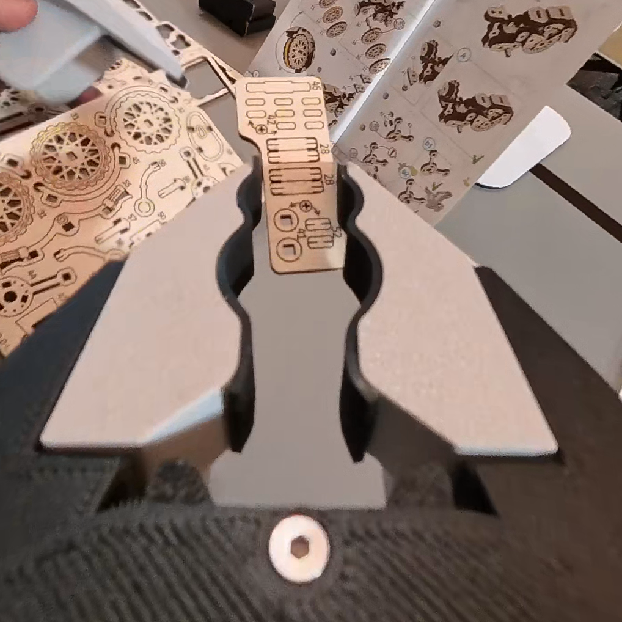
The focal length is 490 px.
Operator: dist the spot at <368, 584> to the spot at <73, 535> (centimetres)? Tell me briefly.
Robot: About 3.0 centimeters apart.
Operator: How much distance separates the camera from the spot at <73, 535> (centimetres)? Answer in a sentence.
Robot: It's about 5.6 centimeters away.
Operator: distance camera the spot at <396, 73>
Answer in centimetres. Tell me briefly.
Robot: Approximately 28.0 centimeters.
